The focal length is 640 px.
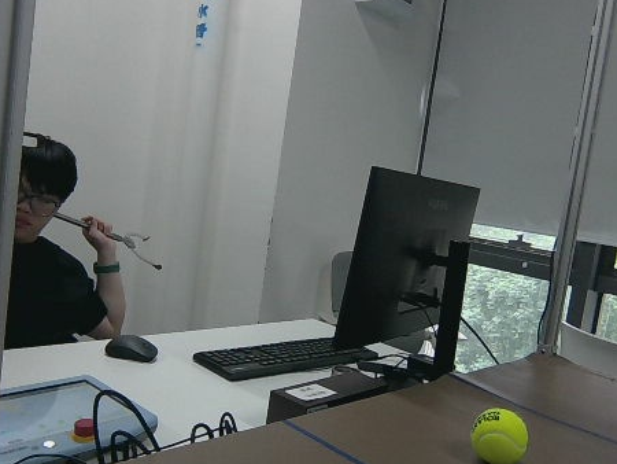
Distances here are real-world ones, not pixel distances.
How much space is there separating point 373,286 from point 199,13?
79.05 inches

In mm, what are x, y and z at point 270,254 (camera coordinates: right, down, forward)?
(-145, 87, 2441)

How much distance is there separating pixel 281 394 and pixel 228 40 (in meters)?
1.924

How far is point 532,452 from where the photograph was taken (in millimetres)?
830

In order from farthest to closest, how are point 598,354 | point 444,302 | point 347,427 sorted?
1. point 598,354
2. point 444,302
3. point 347,427

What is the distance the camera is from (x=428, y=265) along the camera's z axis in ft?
4.176

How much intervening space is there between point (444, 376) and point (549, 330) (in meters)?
0.379

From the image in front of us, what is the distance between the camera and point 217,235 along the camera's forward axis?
102.99 inches

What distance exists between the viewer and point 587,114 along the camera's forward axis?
1.331 metres

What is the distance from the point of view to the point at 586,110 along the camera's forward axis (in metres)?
1.334

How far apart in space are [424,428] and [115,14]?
217.1 cm

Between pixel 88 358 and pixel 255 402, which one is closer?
pixel 255 402

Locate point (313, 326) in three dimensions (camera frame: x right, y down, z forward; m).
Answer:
(0.014, 0.263, 1.775)

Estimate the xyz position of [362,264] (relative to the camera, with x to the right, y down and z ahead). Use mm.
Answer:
(91, 54, 1065)

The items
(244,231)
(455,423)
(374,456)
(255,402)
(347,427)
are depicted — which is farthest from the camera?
(244,231)

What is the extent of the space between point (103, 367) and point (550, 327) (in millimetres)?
926

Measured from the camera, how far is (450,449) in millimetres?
804

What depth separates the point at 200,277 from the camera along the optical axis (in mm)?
2667

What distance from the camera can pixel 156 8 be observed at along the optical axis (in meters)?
2.610

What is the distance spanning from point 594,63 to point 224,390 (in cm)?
100.7

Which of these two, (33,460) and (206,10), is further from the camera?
(206,10)

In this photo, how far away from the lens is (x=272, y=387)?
1.235 metres

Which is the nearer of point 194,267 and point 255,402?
point 255,402
